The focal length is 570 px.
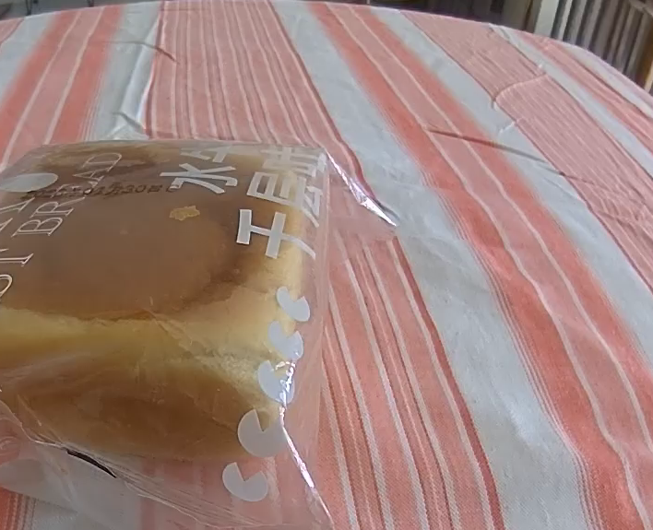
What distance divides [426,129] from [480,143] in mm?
27

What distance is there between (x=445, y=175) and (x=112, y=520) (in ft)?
0.603

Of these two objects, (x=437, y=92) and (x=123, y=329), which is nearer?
(x=123, y=329)

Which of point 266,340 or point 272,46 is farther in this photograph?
point 272,46

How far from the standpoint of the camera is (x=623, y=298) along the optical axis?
19.4 centimetres

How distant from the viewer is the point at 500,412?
0.144 metres

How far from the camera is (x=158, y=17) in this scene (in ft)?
1.197

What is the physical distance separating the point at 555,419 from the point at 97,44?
1.042ft

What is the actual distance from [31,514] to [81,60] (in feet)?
0.889

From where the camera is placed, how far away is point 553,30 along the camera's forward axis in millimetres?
1936

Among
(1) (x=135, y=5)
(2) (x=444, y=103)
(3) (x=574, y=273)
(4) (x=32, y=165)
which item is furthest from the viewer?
(1) (x=135, y=5)

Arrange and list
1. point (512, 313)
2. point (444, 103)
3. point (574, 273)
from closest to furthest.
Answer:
point (512, 313)
point (574, 273)
point (444, 103)

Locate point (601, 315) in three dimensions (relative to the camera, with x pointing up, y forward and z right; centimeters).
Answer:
(-1.3, 18.4, 9.8)

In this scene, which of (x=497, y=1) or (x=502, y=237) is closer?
(x=502, y=237)

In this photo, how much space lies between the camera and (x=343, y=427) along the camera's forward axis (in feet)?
0.437

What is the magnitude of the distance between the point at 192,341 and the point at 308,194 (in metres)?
0.048

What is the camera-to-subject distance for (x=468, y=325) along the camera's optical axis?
0.168 meters

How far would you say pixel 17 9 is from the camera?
205.9 centimetres

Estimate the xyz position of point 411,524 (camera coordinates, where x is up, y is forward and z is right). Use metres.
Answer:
(-0.056, 0.116, 0.021)

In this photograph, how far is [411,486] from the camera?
0.124 m

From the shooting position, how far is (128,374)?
0.245 feet

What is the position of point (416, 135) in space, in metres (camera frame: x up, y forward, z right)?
(0.060, 0.258, 0.043)

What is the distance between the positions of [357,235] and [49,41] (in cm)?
26.5
